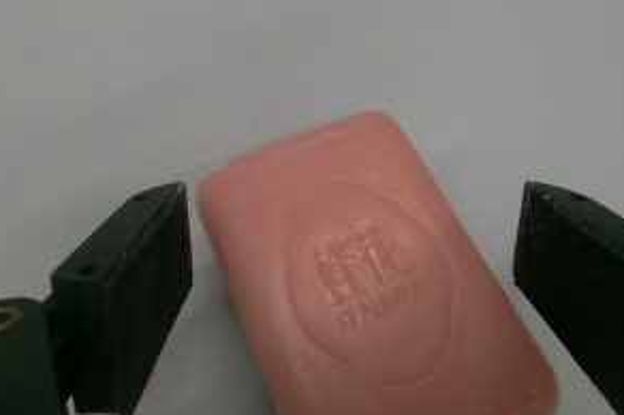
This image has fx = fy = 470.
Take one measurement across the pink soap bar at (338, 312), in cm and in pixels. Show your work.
Real size ≈ 5.0 cm
Opposite edges: (253, 346), (480, 258)
Apparent size = √((480 − 253)² + (346 − 258)²) = 243 px
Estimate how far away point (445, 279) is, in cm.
9.4
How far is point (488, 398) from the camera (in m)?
0.085
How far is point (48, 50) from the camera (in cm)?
15.4
